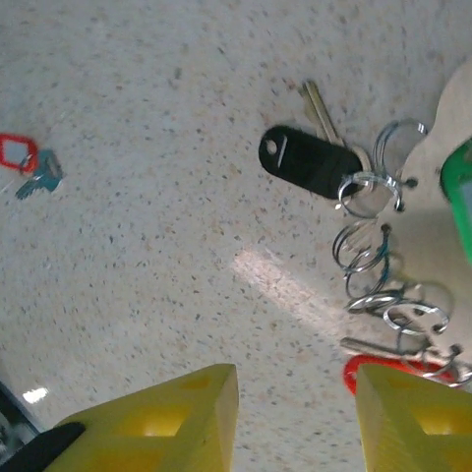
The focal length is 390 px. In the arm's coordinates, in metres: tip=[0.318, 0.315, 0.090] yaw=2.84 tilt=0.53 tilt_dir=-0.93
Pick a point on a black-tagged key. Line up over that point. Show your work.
Black-tagged key: at (304, 162)
Where the gripper would land: (374, 294)
Gap right in the image ≈ -0.030 m
Gap up in the image ≈ 0.055 m
Image right, in the arm's axes = (cos(yaw), sin(yaw)) = (cos(2.84), sin(2.84)) = (-0.955, 0.297)
Image up, in the arm's axes = (-sin(yaw), cos(yaw)) = (-0.297, -0.955)
Move = gap right × image right + gap up × image up = -0.030 × (-0.955, 0.297) + 0.055 × (-0.297, -0.955) = (0.012, -0.061) m
Goal = tip + move = (0.318, 0.315) + (0.012, -0.061) = (0.330, 0.254) m
Length of the move = √(0.012² + (-0.061)²) = 0.062 m
Lined up to begin with (within 0.02 m)? 0.062 ≥ 0.02, so no
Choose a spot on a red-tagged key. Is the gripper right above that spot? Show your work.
Red-tagged key: at (19, 157)
Where the gripper would land: (374, 294)
Gap right in the image ≈ -0.236 m
Gap up in the image ≈ 0.066 m
Image right, in the arm's axes = (cos(yaw), sin(yaw)) = (cos(2.84), sin(2.84)) = (-0.955, 0.297)
Image up, in the arm's axes = (-sin(yaw), cos(yaw)) = (-0.297, -0.955)
Move = gap right × image right + gap up × image up = -0.236 × (-0.955, 0.297) + 0.066 × (-0.297, -0.955) = (0.206, -0.133) m
Goal = tip + move = (0.318, 0.315) + (0.206, -0.133) = (0.524, 0.182) m
Length of the move = √(0.206² + (-0.133)²) = 0.245 m
Lined up (within 0.02 m)? 0.245 ≥ 0.02, so no
